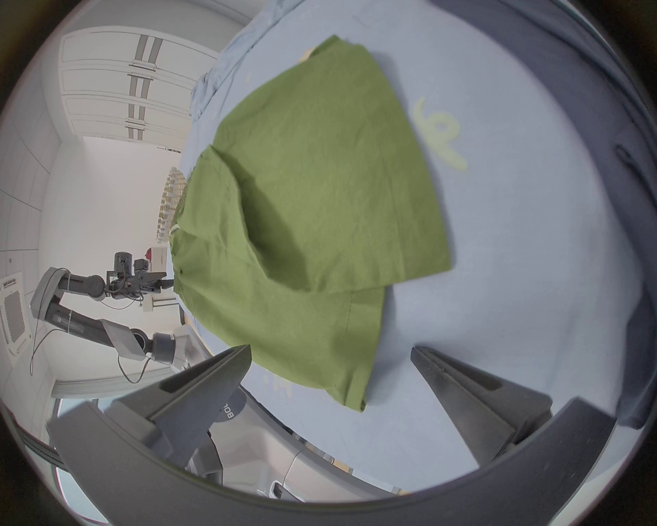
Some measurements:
Pixel [288, 290] is at a depth of 5 inches.
Pixel [315, 195] is at a depth of 4 inches.
Pixel [400, 386] is at a depth of 3 inches.
Pixel [339, 401] is at a depth of 4 inches.
